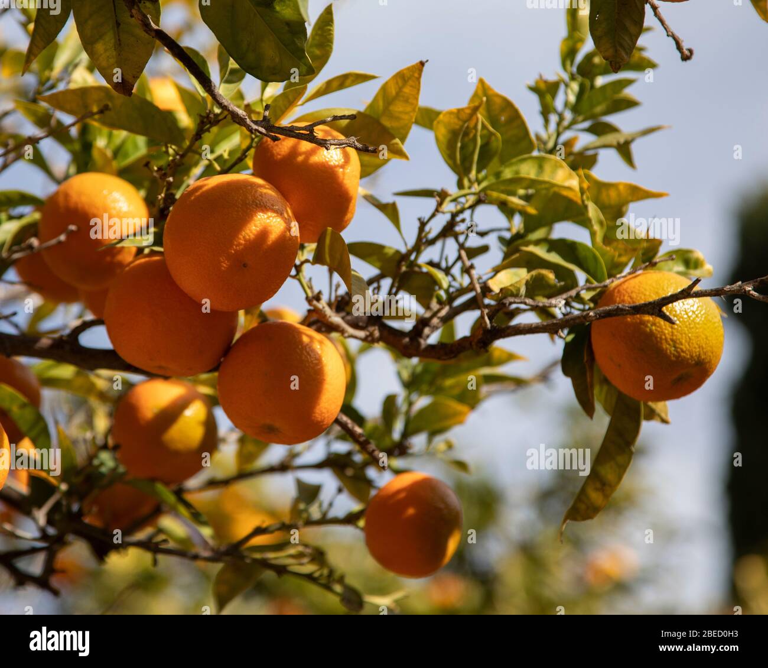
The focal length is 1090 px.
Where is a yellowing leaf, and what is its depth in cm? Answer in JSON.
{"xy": [118, 112], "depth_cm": 63.4}
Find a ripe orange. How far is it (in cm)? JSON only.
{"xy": [230, 241], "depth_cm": 54.3}
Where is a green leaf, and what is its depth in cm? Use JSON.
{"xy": [609, 462], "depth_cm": 63.6}
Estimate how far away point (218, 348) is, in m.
0.60
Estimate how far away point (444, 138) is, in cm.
68.3
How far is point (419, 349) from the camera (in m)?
0.66
